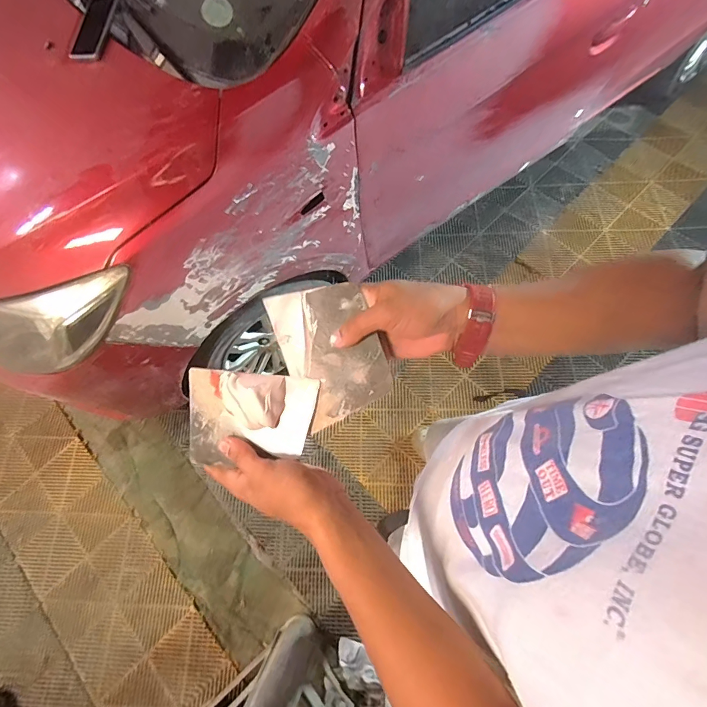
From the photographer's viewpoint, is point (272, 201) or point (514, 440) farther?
point (272, 201)

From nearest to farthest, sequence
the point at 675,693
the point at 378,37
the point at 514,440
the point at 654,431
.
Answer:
the point at 675,693 < the point at 654,431 < the point at 514,440 < the point at 378,37

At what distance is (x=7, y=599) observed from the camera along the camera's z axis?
1.304 m

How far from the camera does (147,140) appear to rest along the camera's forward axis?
76.4cm

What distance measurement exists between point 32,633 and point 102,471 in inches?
20.98

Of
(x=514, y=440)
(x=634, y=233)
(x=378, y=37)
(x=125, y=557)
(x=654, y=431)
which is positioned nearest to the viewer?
(x=654, y=431)

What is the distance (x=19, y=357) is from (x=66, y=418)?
0.762 m

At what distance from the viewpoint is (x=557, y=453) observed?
1.053ft

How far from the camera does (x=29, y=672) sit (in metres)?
1.224

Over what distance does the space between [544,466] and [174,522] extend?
4.848ft

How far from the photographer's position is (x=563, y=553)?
0.858 ft

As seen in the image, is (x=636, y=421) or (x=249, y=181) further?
(x=249, y=181)

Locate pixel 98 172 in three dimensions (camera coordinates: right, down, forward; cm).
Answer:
(-50.1, -35.6, 73.8)

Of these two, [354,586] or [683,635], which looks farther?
[354,586]

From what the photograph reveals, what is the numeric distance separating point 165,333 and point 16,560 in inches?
46.06

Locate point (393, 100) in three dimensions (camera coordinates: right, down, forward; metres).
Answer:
(0.089, -0.586, 0.907)

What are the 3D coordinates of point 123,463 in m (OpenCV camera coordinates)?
(-0.897, 0.423, 1.481)

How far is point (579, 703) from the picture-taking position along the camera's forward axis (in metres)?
0.213

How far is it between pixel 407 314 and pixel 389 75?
77.2cm

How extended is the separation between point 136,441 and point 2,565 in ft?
1.931

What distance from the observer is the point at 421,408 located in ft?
5.051

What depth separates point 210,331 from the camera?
1.008 meters

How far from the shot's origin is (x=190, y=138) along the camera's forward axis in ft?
2.436
